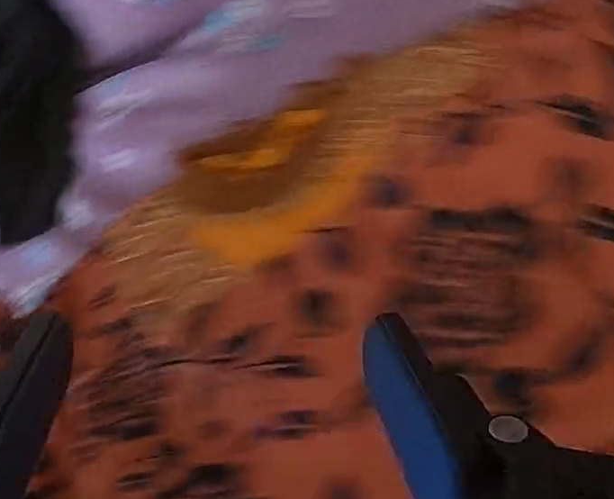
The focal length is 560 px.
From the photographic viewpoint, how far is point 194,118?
0.408 metres

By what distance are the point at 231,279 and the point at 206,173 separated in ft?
0.302

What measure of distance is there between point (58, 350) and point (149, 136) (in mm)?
364

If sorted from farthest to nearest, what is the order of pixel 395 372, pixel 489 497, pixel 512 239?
pixel 512 239, pixel 395 372, pixel 489 497

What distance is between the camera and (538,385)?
0.581 feet

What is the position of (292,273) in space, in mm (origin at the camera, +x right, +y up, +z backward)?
(-7, -12, -269)

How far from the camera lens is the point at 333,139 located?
0.291 metres

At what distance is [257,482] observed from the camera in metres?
0.231

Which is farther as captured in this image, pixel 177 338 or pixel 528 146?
pixel 177 338

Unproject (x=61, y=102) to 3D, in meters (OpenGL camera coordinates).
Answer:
(-0.252, 0.150, -0.517)

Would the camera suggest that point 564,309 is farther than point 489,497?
Yes

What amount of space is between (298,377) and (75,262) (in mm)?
280

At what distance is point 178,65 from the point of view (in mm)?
445

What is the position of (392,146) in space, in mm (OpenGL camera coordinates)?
(42, 49, -263)

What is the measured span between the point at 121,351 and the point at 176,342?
0.051m

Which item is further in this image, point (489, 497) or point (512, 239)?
point (512, 239)

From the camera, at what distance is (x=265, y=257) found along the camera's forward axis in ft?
0.941

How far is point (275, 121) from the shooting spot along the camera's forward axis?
1.084ft

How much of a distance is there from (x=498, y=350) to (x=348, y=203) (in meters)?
0.110

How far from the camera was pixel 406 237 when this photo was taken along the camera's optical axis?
24.0cm

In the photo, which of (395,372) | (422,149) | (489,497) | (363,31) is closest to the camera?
(489,497)

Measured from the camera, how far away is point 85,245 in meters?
0.441

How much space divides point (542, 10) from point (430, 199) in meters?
0.103
